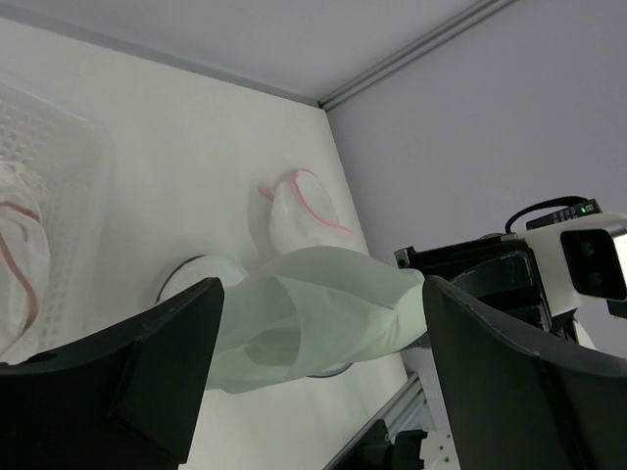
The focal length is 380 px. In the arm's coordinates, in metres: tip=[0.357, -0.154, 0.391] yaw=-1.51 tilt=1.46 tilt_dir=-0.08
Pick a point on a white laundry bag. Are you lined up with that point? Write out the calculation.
White laundry bag: pixel (323, 307)
Going straight down, the gripper lands at: (23, 380)
Gap right in the image ≈ 0.037 m
Gap up in the image ≈ 0.007 m
Image right, in the arm's axes = (cos(yaw), sin(yaw)) = (cos(-1.51), sin(-1.51)) = (0.061, -0.998)
Image up, in the arm's axes = (-sin(yaw), cos(yaw)) = (0.998, 0.061)
Move = gap right × image right + gap up × image up = 0.037 × (0.061, -0.998) + 0.007 × (0.998, 0.061) = (0.009, -0.036) m
New position = tip + move = (0.357, -0.154) + (0.009, -0.036) = (0.366, -0.190) m
Length of the move = √(0.009² + (-0.036)²) = 0.037 m
Lined up (within 0.02 m)? 0.037 ≥ 0.02, so no
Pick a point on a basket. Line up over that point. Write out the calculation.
Basket: pixel (44, 136)
Going straight down, the gripper lands at: (23, 380)
Gap right in the image ≈ -0.075 m, after correcting for the viewing angle (in raw pixels, the point is right of the landing spot)
Gap up in the image ≈ 0.209 m
Image right, in the arm's axes = (cos(yaw), sin(yaw)) = (cos(-1.51), sin(-1.51)) = (0.061, -0.998)
Image up, in the arm's axes = (-sin(yaw), cos(yaw)) = (0.998, 0.061)
Move = gap right × image right + gap up × image up = -0.075 × (0.061, -0.998) + 0.209 × (0.998, 0.061) = (0.204, 0.088) m
New position = tip + move = (0.357, -0.154) + (0.204, 0.088) = (0.561, -0.066) m
Length of the move = √(0.204² + 0.088²) = 0.222 m
Lined up before the move (within 0.02 m)? 0.222 ≥ 0.02, so no
